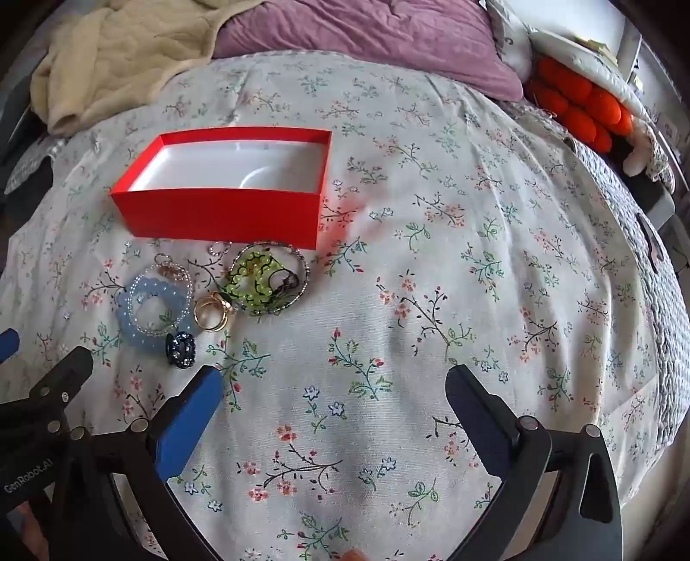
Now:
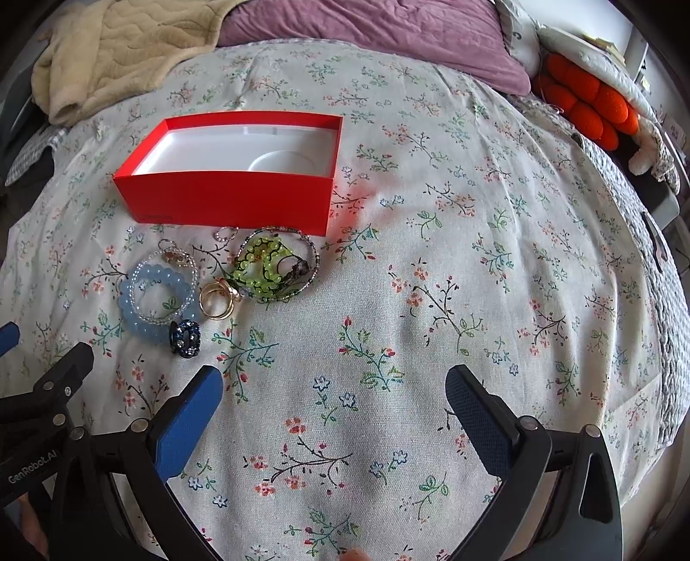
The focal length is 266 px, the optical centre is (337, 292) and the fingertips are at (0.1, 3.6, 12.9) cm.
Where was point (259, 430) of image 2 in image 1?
[251, 437]
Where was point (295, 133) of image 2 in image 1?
[286, 148]
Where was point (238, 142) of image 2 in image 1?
[231, 158]
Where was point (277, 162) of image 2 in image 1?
[268, 177]
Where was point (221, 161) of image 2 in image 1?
[214, 177]
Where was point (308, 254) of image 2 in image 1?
[299, 268]
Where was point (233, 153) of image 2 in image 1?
[225, 169]
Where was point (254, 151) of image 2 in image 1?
[246, 167]
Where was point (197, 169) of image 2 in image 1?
[191, 186]
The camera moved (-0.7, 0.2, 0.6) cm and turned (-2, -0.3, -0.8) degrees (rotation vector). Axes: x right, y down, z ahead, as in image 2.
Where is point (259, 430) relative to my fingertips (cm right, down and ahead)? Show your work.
In image 1: (251, 437)
Lens distortion: too large to triangulate
Estimated depth ≈ 14.3 cm
Right of the camera ≈ -4.8 cm
Down from the camera ≈ 8.4 cm
From the fingertips = (right, down, depth) - fingertips = (-4.8, 8.4, 14.3) - (0.1, 3.6, 12.9) = (-4.9, 4.8, 1.4) cm
Between the fingers? no
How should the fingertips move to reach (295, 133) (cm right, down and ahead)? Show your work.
In image 1: (286, 148)
Lens distortion: too large to triangulate
Estimated depth ≈ 21.0 cm
Right of the camera ≈ -3.9 cm
Down from the camera ≈ -14.6 cm
From the fingertips = (right, down, depth) - fingertips = (-3.9, -14.6, 21.0) - (0.1, 3.6, 12.9) = (-4.0, -18.2, 8.1) cm
Between the fingers? no
